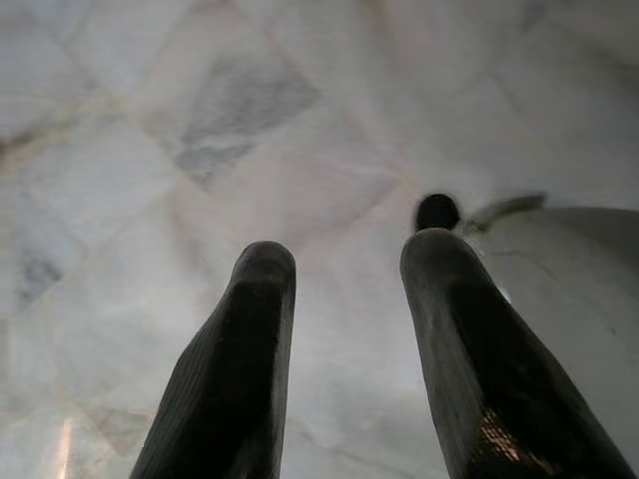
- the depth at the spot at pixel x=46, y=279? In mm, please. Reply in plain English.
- The z-distance from the camera to the spot at pixel x=46, y=279 is 709 millimeters.
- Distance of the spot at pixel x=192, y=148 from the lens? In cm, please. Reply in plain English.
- The spot at pixel x=192, y=148 appears at a camera distance of 64.3 centimeters.
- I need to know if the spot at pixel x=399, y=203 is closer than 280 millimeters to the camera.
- no
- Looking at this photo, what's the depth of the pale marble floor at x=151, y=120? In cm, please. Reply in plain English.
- Seen from the camera, the pale marble floor at x=151, y=120 lies at a depth of 65.3 centimeters.
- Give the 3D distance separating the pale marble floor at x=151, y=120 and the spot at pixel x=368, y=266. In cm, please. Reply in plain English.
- Taking depth into account, the pale marble floor at x=151, y=120 and the spot at pixel x=368, y=266 are 41.9 centimeters apart.
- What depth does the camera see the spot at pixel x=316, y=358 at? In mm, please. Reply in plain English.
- From the viewpoint of this photo, the spot at pixel x=316, y=358 is 632 millimeters away.
